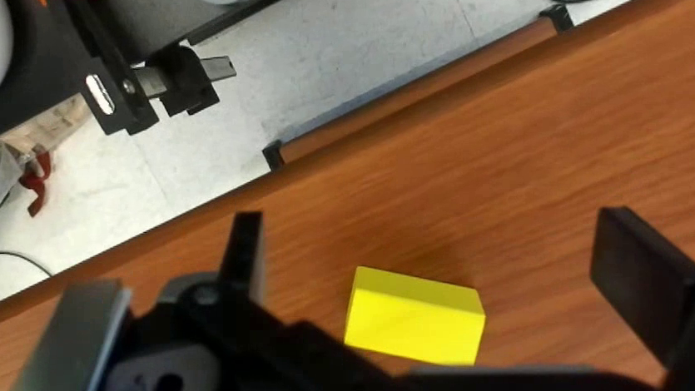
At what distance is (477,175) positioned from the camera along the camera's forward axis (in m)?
0.302

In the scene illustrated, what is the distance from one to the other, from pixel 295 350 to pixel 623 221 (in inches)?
3.77

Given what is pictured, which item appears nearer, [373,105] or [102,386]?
[102,386]

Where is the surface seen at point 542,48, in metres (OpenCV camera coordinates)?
(0.094, -0.072, 0.296)

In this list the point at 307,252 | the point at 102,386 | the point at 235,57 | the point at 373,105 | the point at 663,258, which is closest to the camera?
the point at 102,386

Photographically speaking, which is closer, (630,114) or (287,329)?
(287,329)

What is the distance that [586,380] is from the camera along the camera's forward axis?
9.6cm

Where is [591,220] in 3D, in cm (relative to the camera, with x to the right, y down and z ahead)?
(12.0, 1.2, 30.5)

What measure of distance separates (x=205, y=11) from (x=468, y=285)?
195 mm

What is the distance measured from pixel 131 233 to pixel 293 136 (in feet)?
1.207

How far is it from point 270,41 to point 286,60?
0.044m

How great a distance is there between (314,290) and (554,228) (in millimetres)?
126

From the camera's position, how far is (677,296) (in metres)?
0.129

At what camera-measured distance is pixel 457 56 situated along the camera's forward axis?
1039 millimetres

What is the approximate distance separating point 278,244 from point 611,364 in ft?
0.607

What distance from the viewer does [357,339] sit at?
0.307 meters

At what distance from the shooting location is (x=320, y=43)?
41.41 inches

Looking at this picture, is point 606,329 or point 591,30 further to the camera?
point 606,329

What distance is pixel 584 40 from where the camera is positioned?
0.937 feet

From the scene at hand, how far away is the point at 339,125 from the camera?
0.957 m

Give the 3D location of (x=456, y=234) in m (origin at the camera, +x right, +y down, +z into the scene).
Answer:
(0.055, 0.019, 0.311)

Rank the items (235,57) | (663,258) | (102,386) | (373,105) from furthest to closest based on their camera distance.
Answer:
(235,57), (373,105), (663,258), (102,386)

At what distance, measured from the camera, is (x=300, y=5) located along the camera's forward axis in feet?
3.410
